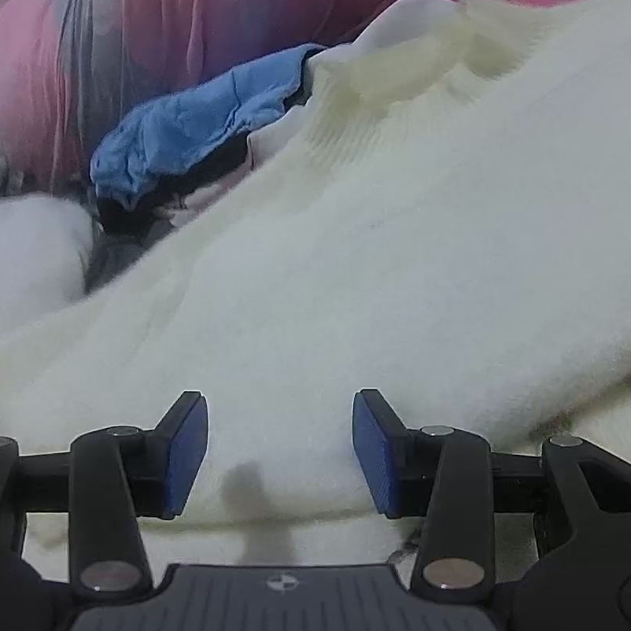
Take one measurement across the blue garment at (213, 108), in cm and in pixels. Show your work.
Real span ≈ 19.8 cm
Edges: (92, 184), (316, 45)
Span in the image = √((316 - 92)² + (184 - 45)²) = 264 px
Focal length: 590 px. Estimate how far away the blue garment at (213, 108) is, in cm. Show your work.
Distance from the camera = focal length × real span / span in the image = 590 × 19.8 / 264 = 44.2 cm
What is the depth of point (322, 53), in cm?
41.0
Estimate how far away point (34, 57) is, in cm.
55.2
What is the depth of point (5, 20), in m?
0.584
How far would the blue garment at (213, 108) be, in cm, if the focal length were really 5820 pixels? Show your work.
Distance from the camera = focal length × real span / span in the image = 5820 × 19.8 / 264 = 436.5 cm
